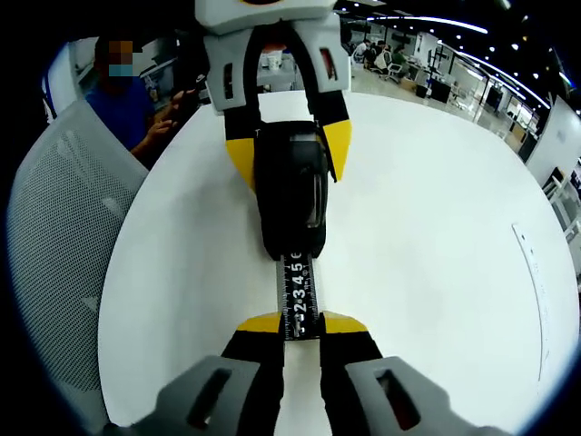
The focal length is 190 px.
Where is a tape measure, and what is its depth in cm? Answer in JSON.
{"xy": [300, 295], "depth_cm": 12.3}
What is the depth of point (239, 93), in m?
0.104
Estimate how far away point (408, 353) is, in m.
0.102
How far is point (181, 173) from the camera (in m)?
0.223
